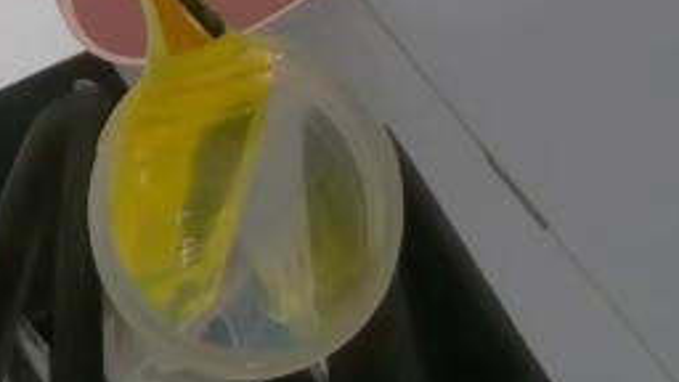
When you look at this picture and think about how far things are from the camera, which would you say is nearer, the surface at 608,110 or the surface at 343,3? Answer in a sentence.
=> Looking at the surface at 608,110 and the surface at 343,3, the camera sits closer to the surface at 608,110.
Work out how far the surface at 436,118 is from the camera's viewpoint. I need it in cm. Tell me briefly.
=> The depth at the surface at 436,118 is 47.2 cm.
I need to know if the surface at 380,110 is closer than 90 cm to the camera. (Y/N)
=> Y
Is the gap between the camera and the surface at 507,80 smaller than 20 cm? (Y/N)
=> N
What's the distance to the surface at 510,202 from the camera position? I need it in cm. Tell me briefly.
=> The depth of the surface at 510,202 is 45.9 cm.
